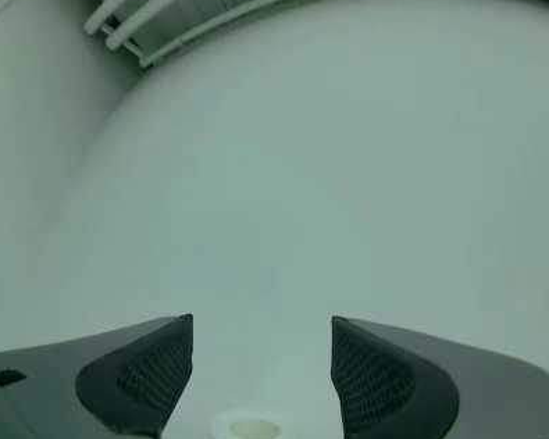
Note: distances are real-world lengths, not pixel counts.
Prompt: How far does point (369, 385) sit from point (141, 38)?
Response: ~167.5 centimeters

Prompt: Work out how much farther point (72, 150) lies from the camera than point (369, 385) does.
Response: ~72.0 centimeters

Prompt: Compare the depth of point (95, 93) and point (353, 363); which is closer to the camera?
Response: point (353, 363)

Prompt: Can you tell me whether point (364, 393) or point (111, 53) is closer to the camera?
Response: point (364, 393)

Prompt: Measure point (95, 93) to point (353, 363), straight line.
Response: ~153.3 centimeters

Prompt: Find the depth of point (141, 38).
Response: ~90.3 centimeters

